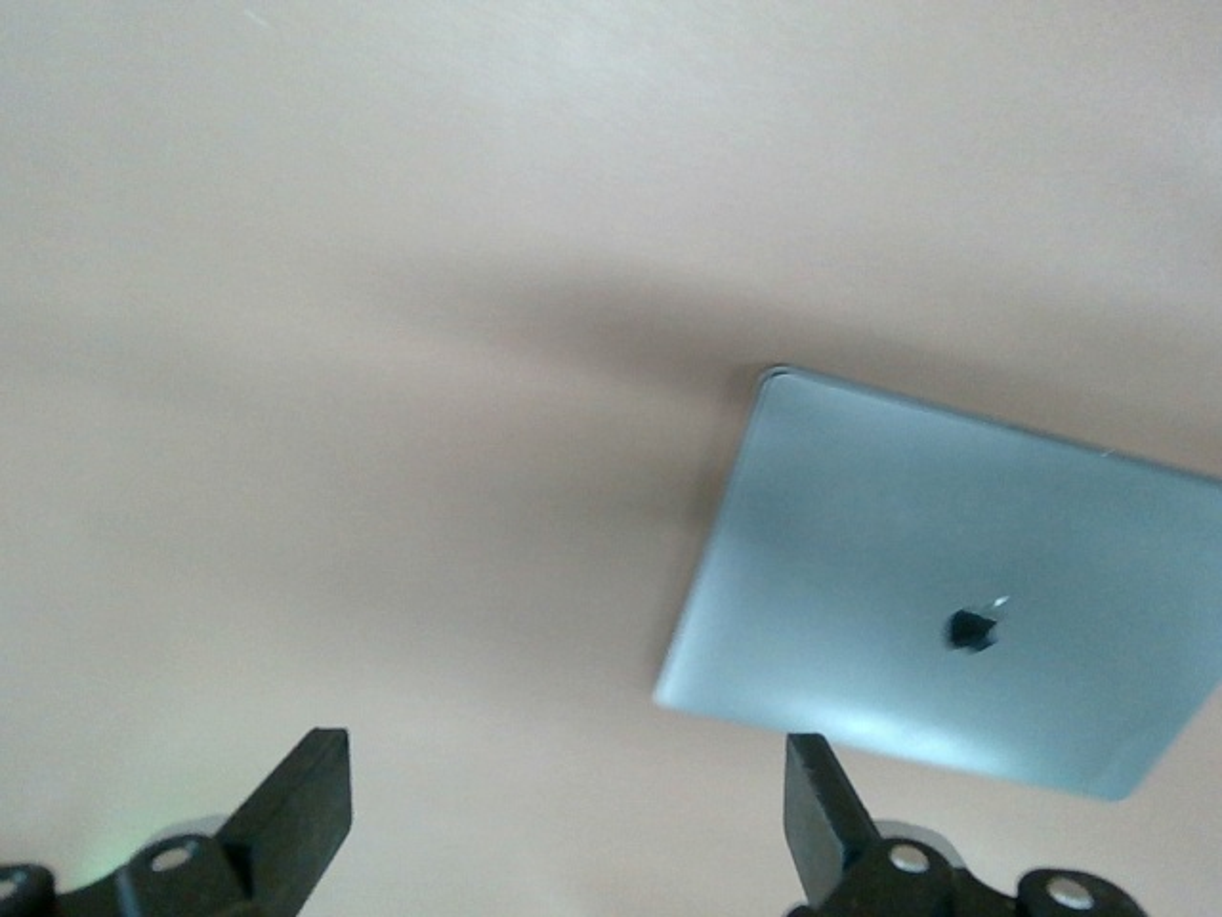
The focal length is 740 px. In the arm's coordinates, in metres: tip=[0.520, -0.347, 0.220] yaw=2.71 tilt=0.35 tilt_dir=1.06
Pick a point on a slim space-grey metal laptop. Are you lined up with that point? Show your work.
Slim space-grey metal laptop: at (930, 583)
Where the gripper would land: (607, 401)
Error right in the image ≈ 0.173 m
Error up in the image ≈ -0.103 m
Image right, in the arm's axes = (cos(yaw), sin(yaw)) = (cos(2.71), sin(2.71)) = (-0.908, 0.418)
Image up, in the arm's axes = (-sin(yaw), cos(yaw)) = (-0.418, -0.908)
Move = error right * image right + error up * image up = 0.173 * (-0.908, 0.418) + (-0.103) * (-0.418, -0.908) = (-0.114, 0.166) m
Target = tip + move = (0.520, -0.347) + (-0.114, 0.166) = (0.406, -0.181) m
Length of the move = sqrt((-0.114)^2 + 0.166^2) = 0.201 m
Lined up (within 0.02 m)? 0.201 >= 0.02, so no
